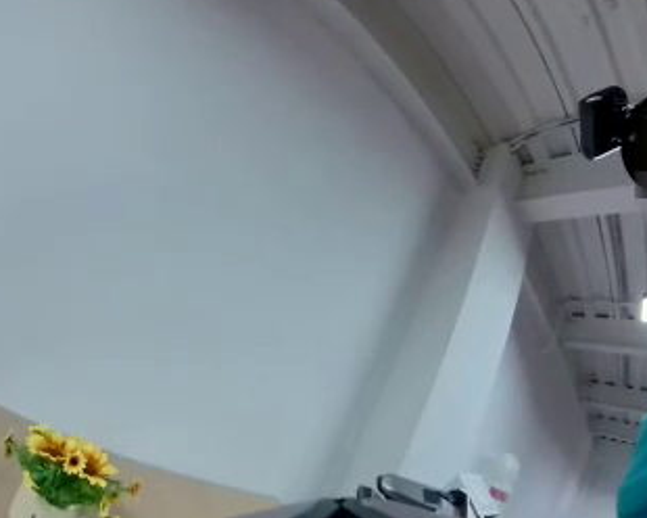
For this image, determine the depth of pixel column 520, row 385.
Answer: 200.4 cm
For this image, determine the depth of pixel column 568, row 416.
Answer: 273.5 cm
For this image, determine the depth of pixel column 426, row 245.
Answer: 146.7 cm
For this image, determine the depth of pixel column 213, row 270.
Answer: 91.7 cm
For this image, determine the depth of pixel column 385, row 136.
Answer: 139.0 cm
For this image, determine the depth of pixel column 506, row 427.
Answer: 185.5 cm
